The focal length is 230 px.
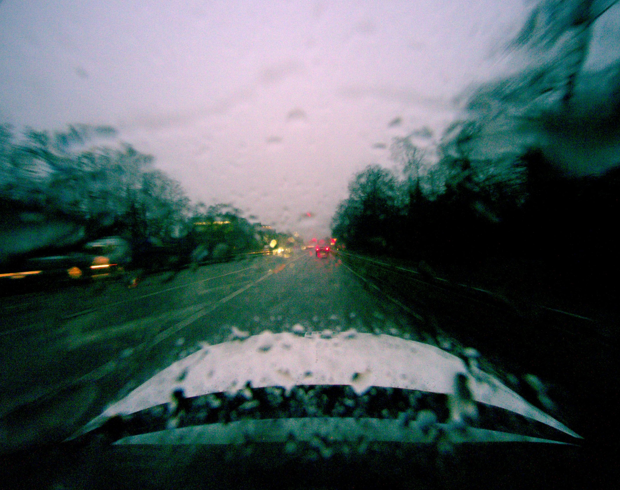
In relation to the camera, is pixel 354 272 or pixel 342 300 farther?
pixel 354 272

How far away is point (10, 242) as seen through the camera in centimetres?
2248

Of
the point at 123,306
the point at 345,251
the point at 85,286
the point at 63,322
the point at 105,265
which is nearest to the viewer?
the point at 63,322

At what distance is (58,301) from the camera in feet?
27.6

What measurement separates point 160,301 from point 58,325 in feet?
6.97

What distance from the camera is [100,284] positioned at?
1404 centimetres

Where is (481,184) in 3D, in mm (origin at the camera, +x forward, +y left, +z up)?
(17935, -12942, 4523)

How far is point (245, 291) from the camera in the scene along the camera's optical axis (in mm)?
8407

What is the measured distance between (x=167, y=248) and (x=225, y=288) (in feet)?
99.9

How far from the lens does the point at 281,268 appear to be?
16.3 m

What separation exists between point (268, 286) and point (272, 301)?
2491 millimetres

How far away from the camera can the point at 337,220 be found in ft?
157

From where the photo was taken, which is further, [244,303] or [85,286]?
[85,286]

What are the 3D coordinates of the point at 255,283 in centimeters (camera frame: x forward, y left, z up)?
(1024, 260, -172)

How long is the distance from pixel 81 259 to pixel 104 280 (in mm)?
4527

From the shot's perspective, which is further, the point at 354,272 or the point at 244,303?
the point at 354,272

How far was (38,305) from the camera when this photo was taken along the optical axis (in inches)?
309

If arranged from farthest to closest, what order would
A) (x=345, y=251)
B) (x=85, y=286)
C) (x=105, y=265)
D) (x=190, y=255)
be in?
(x=345, y=251) > (x=190, y=255) > (x=105, y=265) > (x=85, y=286)

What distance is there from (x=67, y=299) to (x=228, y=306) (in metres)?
7.45

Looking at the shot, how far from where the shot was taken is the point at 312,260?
2731 cm

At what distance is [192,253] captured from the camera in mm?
39496

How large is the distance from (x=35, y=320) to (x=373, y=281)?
33.5 feet

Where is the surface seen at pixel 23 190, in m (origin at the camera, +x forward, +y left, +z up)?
(31.90, 40.05, 7.23)
